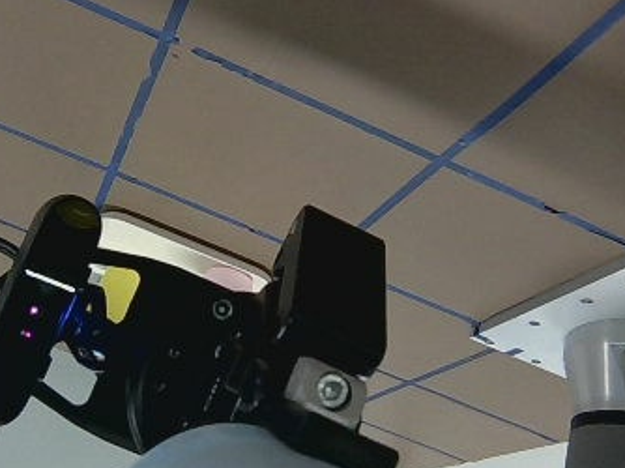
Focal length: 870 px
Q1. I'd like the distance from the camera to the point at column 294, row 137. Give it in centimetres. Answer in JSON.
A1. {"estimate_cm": 73.8}

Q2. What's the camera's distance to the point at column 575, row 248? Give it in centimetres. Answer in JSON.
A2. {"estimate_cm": 78.9}

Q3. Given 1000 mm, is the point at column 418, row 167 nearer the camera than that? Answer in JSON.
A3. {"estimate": true}

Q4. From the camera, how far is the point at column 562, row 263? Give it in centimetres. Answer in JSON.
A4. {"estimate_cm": 81.7}

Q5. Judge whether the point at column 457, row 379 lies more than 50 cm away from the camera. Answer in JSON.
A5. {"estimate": true}

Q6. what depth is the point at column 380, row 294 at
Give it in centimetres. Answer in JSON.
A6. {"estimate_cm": 24.1}

